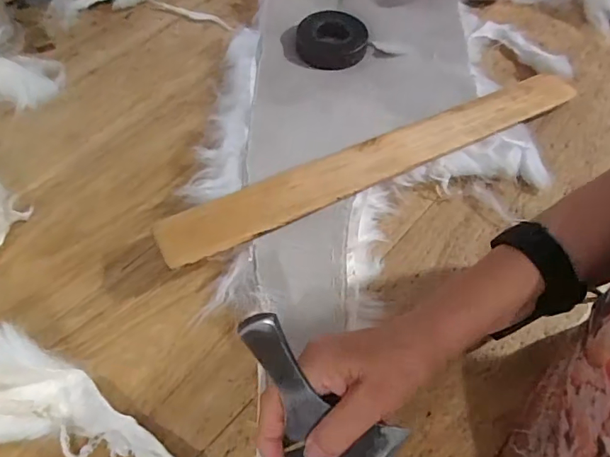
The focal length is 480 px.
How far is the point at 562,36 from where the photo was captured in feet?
2.19

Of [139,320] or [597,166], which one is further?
[597,166]

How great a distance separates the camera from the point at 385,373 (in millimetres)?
290

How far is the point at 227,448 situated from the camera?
0.35 meters

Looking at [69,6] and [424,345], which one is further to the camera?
[69,6]

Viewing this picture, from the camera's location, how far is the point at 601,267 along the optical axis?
1.035 ft

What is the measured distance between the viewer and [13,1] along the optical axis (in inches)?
24.39

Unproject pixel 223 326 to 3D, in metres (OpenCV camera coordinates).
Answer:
(-0.069, 0.083, 0.402)

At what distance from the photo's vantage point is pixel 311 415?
0.30 metres

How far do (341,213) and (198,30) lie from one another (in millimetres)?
373

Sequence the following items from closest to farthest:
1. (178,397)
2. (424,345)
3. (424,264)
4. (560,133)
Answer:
(424,345), (178,397), (424,264), (560,133)

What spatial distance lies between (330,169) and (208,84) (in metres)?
0.21

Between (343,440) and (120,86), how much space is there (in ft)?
1.54

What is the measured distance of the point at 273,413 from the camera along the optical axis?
0.30 metres

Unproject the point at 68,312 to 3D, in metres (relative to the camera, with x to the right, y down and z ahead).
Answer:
(-0.200, 0.071, 0.404)

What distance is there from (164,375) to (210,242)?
0.372ft

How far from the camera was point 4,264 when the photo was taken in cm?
43.4

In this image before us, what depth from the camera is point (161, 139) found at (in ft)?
1.71

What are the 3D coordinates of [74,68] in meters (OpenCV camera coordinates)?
(-0.278, -0.194, 0.575)

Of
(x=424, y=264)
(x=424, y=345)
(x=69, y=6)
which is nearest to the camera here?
(x=424, y=345)

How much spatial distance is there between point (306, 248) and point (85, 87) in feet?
1.12

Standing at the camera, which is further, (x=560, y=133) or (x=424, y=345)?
(x=560, y=133)

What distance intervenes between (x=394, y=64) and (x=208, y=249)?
0.35m
